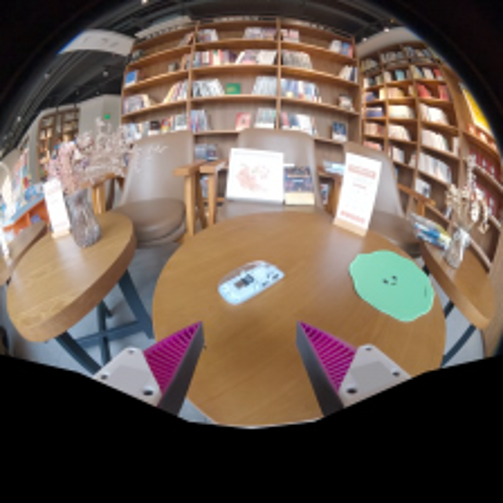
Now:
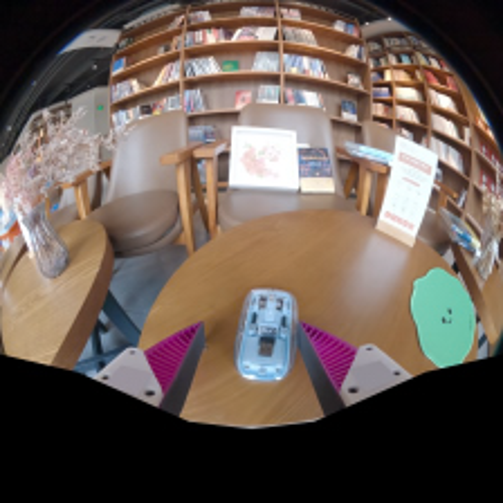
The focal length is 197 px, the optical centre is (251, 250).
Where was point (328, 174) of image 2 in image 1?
[310, 189]
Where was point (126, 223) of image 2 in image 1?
[141, 221]
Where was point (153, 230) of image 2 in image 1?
[164, 227]
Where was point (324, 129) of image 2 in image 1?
[308, 150]
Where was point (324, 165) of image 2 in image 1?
[306, 181]
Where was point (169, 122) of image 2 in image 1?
[178, 140]
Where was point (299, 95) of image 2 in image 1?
[294, 118]
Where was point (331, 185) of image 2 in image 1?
[311, 198]
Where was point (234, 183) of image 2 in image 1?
[230, 195]
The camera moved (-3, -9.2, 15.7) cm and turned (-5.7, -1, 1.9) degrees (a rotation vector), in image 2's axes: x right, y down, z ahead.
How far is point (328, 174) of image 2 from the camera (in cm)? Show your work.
Match in image 1: (310, 189)
Lens distortion: too large to triangulate
Depth by eye ≈ 77.5 cm
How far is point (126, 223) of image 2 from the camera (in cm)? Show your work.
Match in image 1: (141, 221)
Lens distortion: too large to triangulate
Depth by eye ≈ 59.3 cm
